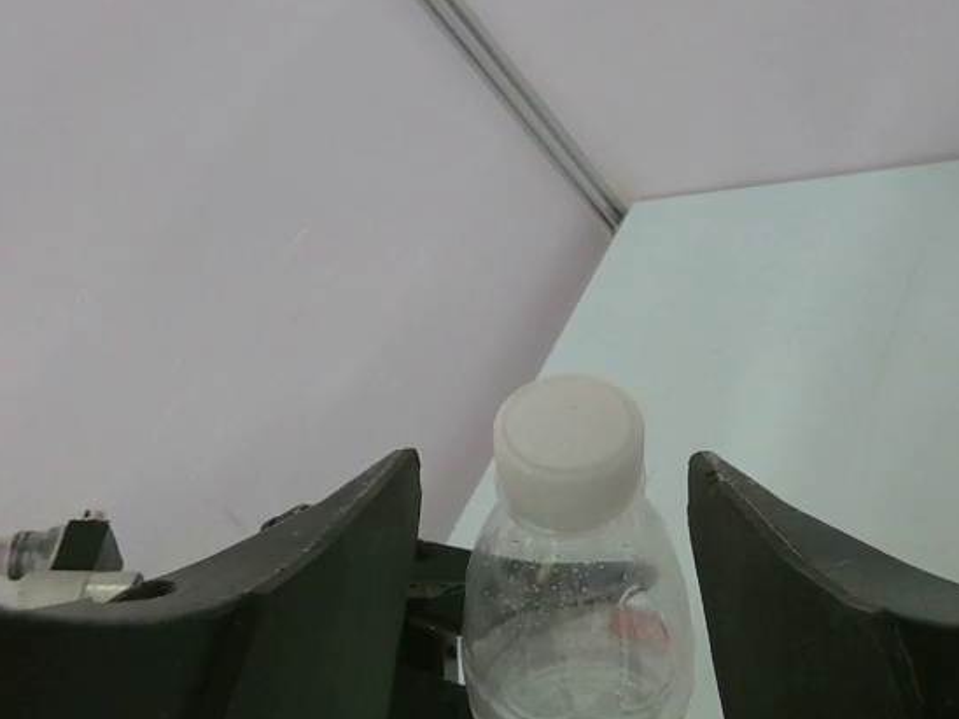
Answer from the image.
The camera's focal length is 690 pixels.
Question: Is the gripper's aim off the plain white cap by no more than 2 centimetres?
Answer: yes

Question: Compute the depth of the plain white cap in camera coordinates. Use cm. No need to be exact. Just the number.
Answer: 15

